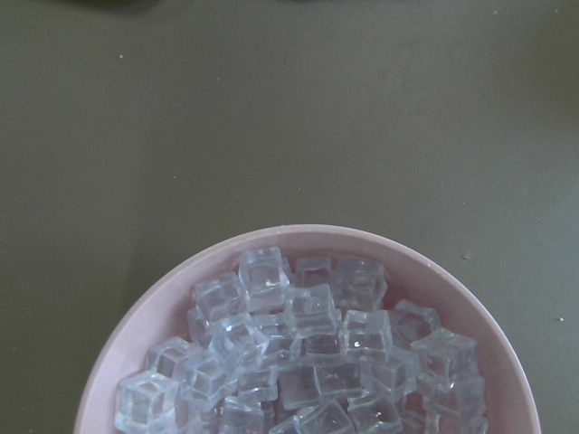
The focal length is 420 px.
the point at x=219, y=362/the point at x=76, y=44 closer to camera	the point at x=219, y=362
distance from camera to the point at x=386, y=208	29 centimetres
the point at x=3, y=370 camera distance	27 centimetres
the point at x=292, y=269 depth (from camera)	24 centimetres
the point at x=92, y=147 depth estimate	29 centimetres
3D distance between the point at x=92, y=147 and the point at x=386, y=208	21 centimetres
